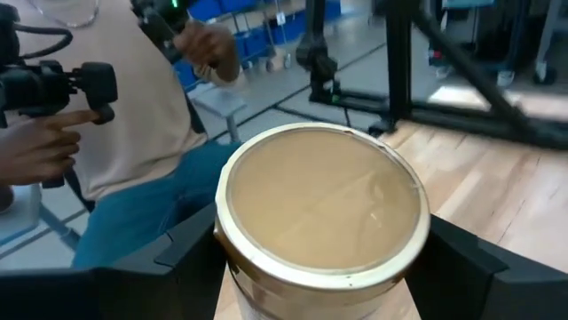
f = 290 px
point (159, 80) depth from viewpoint ... 71.9 cm
nearer item, point (398, 206) vs point (550, 58) ... Point (398, 206)
camera distance point (259, 20) minus point (454, 246) ... 374.7 cm
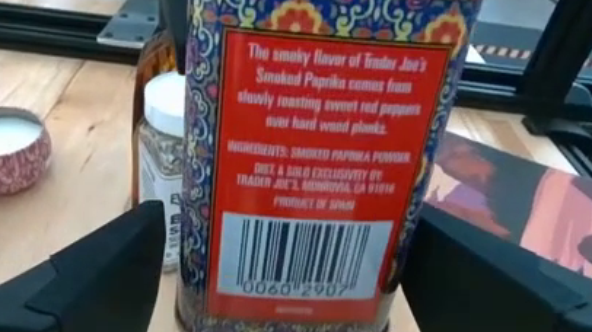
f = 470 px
point (438, 235) depth from viewpoint ... 9.1 cm
nearer item, point (551, 273) vs point (474, 112) ... Point (551, 273)
camera distance point (519, 99) minus point (200, 217) ... 41.4 cm
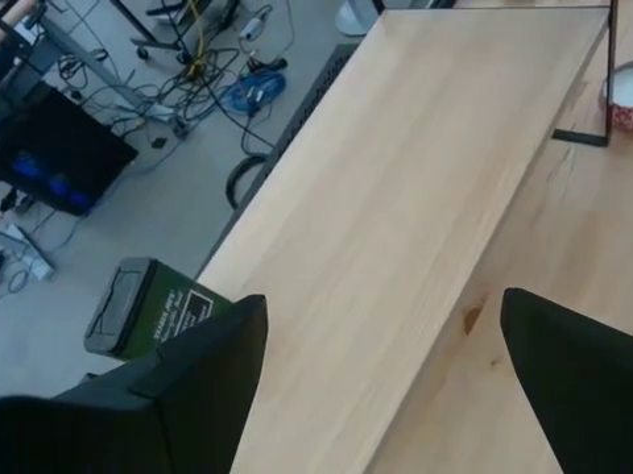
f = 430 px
point (137, 154) depth from viewpoint ... 238.2 cm
nearer item, point (131, 49) vs point (499, 167) ... Point (499, 167)
camera distance point (150, 28) minus point (323, 217) ... 242.9 cm
